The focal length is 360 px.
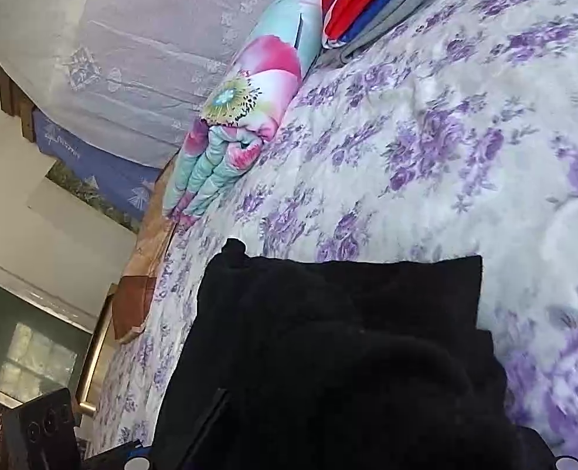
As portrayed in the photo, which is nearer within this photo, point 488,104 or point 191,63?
point 488,104

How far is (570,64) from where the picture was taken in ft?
0.408

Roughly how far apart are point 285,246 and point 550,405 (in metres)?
0.247

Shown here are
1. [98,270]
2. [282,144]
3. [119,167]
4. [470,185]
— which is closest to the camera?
[470,185]

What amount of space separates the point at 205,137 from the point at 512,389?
529mm

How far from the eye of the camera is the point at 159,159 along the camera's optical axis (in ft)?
3.942

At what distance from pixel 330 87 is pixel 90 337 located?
67.75 inches

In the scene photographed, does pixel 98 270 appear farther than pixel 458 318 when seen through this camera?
Yes

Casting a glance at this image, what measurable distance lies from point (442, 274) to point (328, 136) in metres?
0.244

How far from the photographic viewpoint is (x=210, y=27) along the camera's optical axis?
2.496ft

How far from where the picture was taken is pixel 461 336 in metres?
0.103

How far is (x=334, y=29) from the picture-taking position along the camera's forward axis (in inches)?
15.67

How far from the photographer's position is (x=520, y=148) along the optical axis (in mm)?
132

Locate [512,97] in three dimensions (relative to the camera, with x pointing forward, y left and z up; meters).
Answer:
(0.151, -0.109, 0.077)

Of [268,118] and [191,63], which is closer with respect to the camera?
[268,118]

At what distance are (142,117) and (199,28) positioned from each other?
0.380 metres

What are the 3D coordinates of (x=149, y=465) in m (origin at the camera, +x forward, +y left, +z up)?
(0.073, 0.038, -0.055)

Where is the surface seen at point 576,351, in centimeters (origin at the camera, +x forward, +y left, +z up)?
(7.4, -8.0, -3.0)

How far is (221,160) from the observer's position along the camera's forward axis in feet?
1.854

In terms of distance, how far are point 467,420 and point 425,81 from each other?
0.798 ft

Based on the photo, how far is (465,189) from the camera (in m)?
0.152

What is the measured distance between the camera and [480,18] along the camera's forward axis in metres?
0.219

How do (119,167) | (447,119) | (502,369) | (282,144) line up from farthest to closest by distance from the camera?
(119,167) > (282,144) > (447,119) > (502,369)
